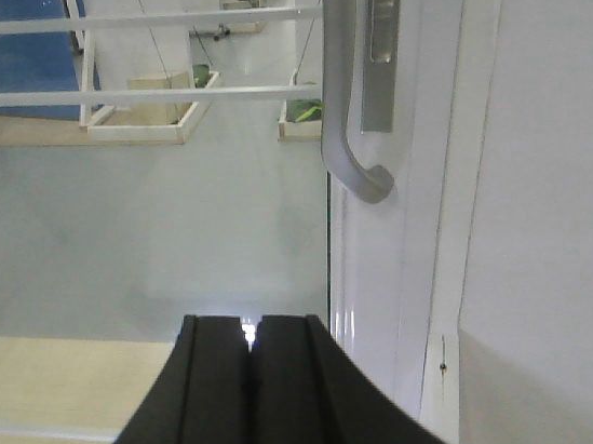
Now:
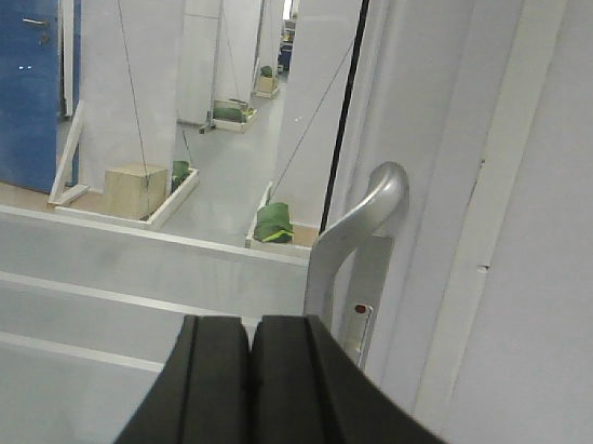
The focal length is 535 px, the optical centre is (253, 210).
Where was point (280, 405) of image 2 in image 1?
on the gripper
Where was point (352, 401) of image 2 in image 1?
on the gripper
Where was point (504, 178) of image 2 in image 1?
out of view
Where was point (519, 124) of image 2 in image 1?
out of view
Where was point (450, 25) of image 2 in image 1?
out of view
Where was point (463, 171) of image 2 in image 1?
out of view
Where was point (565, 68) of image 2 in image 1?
out of view
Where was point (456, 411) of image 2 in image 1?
[505, 58]
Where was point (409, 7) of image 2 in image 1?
out of view
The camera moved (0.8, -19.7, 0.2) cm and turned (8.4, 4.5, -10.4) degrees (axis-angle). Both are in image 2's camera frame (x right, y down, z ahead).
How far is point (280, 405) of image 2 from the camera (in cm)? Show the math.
In image 1: it moves with the camera, so can't triangulate
Depth by eye ≈ 9.3 cm
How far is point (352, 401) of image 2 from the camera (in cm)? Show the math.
In image 1: it moves with the camera, so can't triangulate
Depth by eye ≈ 8.7 cm
